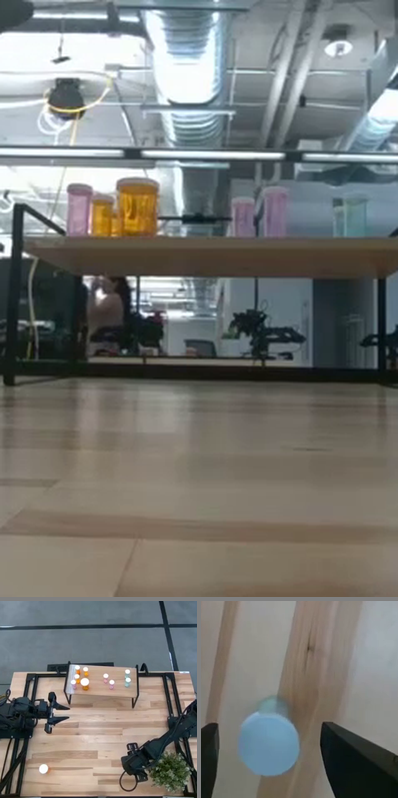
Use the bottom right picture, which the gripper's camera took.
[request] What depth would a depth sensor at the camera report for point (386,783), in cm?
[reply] approx. 7.0 cm
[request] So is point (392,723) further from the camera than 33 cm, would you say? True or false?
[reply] false
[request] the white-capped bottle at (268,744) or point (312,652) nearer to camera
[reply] the white-capped bottle at (268,744)
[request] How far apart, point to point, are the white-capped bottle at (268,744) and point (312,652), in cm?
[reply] approx. 7.5 cm
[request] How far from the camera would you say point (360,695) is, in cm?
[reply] approx. 16.7 cm
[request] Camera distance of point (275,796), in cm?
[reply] approx. 17.7 cm
